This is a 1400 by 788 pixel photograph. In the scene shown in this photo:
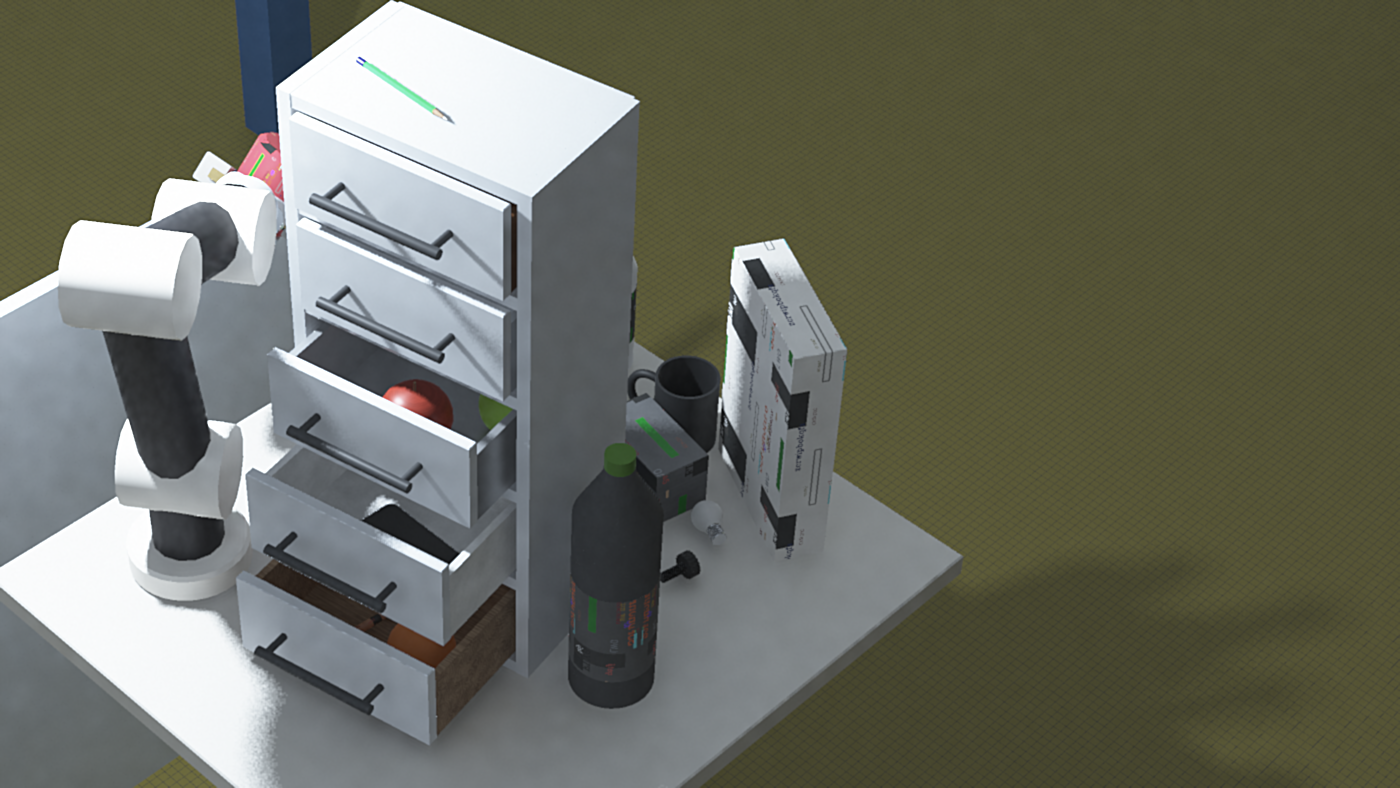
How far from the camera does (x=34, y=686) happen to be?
3.178 m

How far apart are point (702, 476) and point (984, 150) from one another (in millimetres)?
1950

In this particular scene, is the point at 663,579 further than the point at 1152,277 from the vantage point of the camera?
No

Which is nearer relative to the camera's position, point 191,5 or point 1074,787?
point 1074,787

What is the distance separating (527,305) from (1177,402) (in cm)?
204.8

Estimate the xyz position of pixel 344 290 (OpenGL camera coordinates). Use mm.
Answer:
(-328, 96, -2388)

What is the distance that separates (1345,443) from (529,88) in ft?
6.985

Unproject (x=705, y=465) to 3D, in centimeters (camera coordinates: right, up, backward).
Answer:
(0.6, -7.7, -277.7)

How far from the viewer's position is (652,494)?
8.076 feet

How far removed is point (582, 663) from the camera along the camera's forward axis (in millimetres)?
2564

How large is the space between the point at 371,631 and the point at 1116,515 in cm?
161.3

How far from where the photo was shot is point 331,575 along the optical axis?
8.033 ft

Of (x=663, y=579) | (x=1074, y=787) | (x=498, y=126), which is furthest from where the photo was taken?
(x=1074, y=787)

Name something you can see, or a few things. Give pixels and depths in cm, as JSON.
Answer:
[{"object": "bolt", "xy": [682, 567], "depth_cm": 271.9}, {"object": "mug", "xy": [686, 395], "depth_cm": 289.7}]

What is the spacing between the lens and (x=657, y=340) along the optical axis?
416.9 centimetres

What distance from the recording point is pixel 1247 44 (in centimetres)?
488.8

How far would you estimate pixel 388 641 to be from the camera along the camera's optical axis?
2563 millimetres

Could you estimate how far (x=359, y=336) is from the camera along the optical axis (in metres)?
2.447
